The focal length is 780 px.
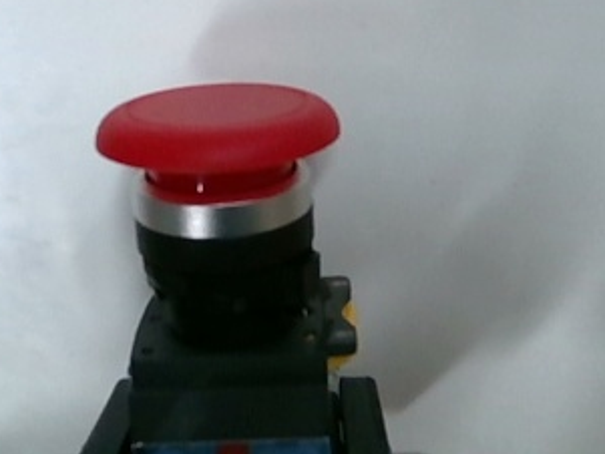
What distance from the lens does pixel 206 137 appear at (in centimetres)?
12.3

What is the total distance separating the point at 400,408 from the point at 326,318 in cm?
4.9

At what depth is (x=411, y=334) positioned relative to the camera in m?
0.173

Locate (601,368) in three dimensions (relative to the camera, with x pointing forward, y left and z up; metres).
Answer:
(0.177, -0.066, -0.031)

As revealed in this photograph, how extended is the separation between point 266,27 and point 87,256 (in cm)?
6.2

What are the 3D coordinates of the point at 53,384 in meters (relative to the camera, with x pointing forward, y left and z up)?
(0.178, 0.056, -0.035)

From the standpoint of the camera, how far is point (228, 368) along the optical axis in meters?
0.132

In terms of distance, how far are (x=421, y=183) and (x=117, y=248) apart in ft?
0.213

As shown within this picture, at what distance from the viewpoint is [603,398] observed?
7.09 inches

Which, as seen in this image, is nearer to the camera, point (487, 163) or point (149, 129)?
point (149, 129)

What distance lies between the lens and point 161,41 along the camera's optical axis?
0.149m

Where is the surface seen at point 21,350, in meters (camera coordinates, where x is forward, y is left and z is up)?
(0.174, 0.062, -0.027)

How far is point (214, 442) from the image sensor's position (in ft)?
0.436

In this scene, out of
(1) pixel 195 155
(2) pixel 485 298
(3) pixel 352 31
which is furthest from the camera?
(2) pixel 485 298

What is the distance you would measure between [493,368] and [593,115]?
0.060 metres

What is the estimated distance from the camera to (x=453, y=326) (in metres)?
0.173

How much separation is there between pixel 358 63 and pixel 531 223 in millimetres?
50

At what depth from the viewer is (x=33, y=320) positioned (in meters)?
0.172

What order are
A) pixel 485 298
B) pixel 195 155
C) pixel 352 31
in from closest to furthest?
pixel 195 155
pixel 352 31
pixel 485 298

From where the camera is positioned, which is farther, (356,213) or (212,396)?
(356,213)

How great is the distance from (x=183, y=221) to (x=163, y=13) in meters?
0.046

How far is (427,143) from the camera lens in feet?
0.513

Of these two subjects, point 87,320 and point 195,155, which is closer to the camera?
point 195,155
